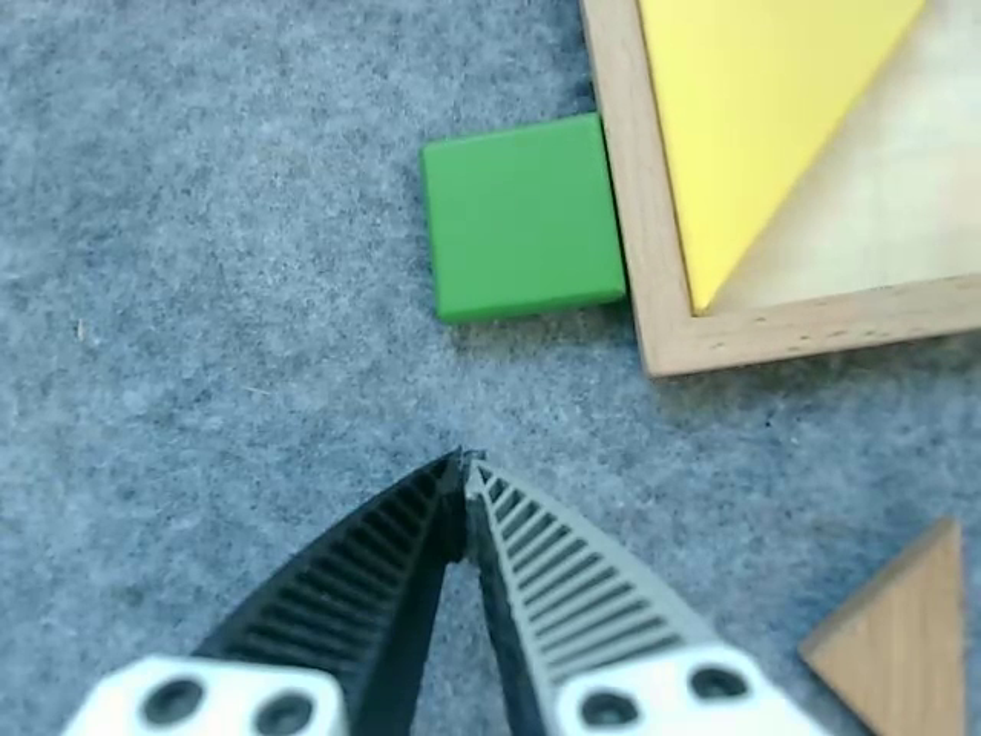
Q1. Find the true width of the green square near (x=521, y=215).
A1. I'd estimate 1.3 in.

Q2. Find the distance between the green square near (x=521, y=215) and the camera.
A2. Looks like 4.9 in.

